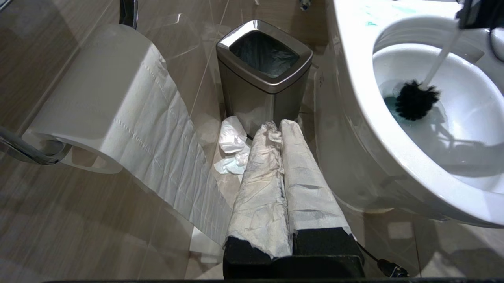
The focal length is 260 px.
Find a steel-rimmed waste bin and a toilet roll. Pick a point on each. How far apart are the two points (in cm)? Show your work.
Steel-rimmed waste bin: pixel (265, 58), depth ≈ 76.3 cm
Toilet roll: pixel (112, 112), depth ≈ 16.3 cm
Gap in the image plane ≈ 27.1 cm
Depth gap = 76.3 − 16.3 = 60.0 cm
Straight-line distance = √(gap in the image plane² + depth gap²) = √(27.1² + 60.0²) = 65.8 cm
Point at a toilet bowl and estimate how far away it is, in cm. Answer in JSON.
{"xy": [420, 166], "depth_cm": 36.4}
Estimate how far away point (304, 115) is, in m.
0.962
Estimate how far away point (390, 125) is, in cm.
39.9
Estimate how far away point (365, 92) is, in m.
0.433
